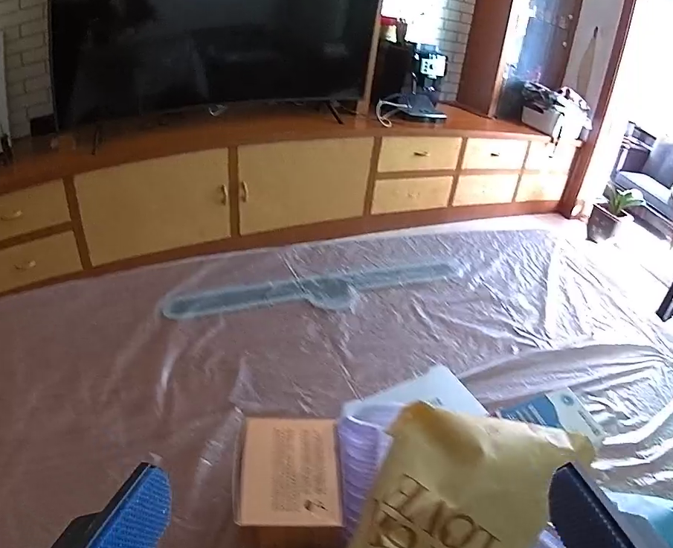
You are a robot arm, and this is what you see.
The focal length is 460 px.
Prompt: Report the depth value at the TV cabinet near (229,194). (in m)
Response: 1.628 meters, roughly.

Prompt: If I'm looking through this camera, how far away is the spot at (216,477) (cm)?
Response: 23.3 centimeters from the camera.

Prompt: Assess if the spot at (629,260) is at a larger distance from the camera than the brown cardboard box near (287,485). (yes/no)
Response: yes

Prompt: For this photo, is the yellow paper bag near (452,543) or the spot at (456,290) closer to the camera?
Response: Closer: the yellow paper bag near (452,543)

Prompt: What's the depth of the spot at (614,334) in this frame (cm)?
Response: Roughly 38.2 centimeters from the viewpoint.

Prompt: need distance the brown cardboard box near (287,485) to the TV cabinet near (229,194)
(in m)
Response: Roughly 1.545 meters in a straight line.

